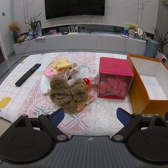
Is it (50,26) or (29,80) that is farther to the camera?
(50,26)

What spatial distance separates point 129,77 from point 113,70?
59 mm

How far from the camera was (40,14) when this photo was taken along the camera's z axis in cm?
155.1

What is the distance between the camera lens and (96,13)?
1438mm

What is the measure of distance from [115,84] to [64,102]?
0.614ft

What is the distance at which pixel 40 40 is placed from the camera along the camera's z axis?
1.775 metres

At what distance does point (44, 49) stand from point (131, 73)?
207.1 centimetres

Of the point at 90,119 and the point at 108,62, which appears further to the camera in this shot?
the point at 108,62

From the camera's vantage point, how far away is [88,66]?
1.825ft

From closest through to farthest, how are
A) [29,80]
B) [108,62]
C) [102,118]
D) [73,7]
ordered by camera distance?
[102,118] → [108,62] → [29,80] → [73,7]

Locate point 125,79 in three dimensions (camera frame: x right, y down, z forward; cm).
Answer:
(14.2, -1.8, 30.5)

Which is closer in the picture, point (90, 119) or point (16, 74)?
point (90, 119)

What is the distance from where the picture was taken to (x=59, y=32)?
186.6cm

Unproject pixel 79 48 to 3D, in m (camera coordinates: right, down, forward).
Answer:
(-0.095, -0.698, 1.832)

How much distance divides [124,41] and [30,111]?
1831 mm

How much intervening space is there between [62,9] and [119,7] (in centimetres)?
109.8

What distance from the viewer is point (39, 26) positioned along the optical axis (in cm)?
172.9

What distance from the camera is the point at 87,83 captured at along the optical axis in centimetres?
38.6

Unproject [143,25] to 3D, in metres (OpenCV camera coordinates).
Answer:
(1.208, -1.248, 1.456)

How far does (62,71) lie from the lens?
1.339 feet

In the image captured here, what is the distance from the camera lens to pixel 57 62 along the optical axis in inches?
17.01

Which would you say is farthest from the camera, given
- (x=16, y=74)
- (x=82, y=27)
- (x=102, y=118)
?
(x=82, y=27)

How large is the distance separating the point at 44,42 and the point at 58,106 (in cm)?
190.4
